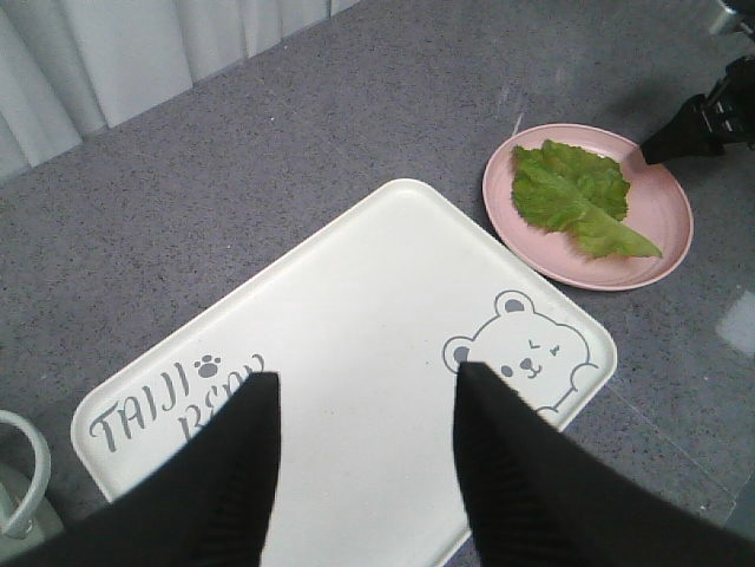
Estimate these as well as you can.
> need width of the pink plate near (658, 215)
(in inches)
About 7.7 inches
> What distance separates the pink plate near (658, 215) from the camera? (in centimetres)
About 57.4 centimetres
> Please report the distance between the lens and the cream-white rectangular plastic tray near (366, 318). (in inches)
About 19.8 inches
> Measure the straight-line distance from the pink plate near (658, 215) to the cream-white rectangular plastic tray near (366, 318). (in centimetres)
About 30.9 centimetres
